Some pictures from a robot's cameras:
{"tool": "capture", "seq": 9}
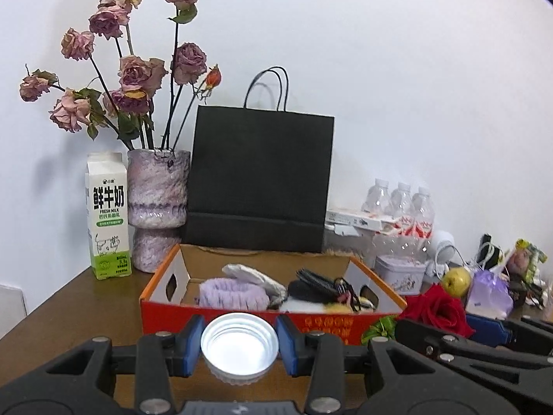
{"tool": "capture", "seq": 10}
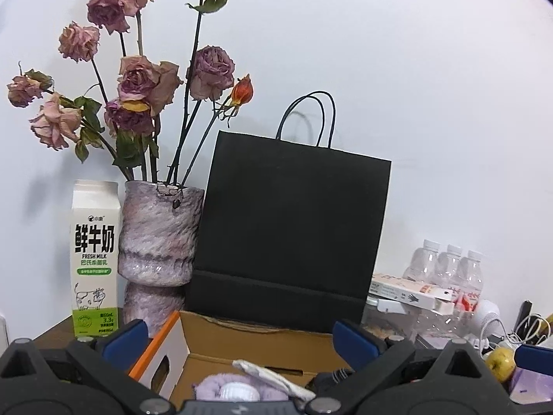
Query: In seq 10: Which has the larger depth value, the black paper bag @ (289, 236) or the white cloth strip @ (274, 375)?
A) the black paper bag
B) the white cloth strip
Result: A
